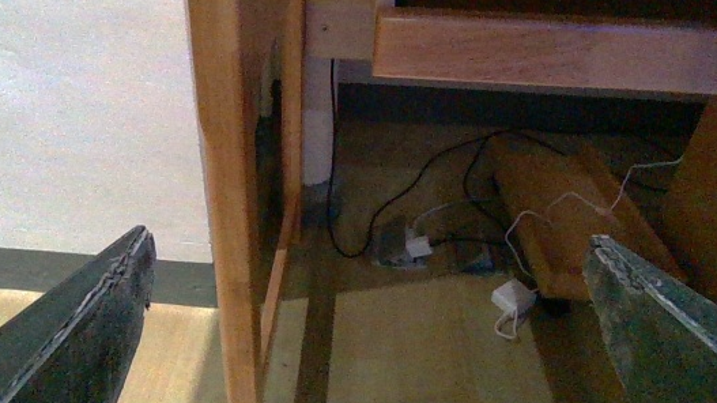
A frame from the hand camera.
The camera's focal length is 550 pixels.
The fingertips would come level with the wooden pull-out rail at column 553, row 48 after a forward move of 26.1 cm.
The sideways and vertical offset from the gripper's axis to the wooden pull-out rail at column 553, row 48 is 14.5 cm to the right and 5.8 cm down.
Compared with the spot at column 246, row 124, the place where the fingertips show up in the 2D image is lower.
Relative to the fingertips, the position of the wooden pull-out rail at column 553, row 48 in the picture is higher.
